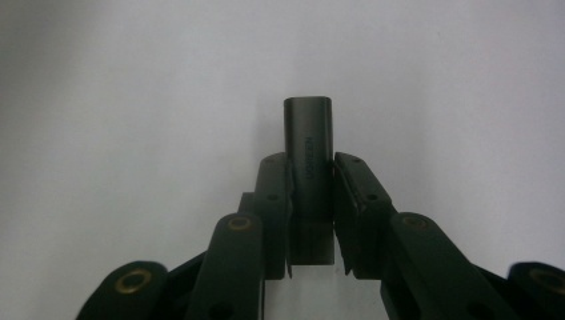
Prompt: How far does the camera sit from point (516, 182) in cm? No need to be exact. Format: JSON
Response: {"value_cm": 13}

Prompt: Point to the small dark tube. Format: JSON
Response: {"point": [308, 171]}

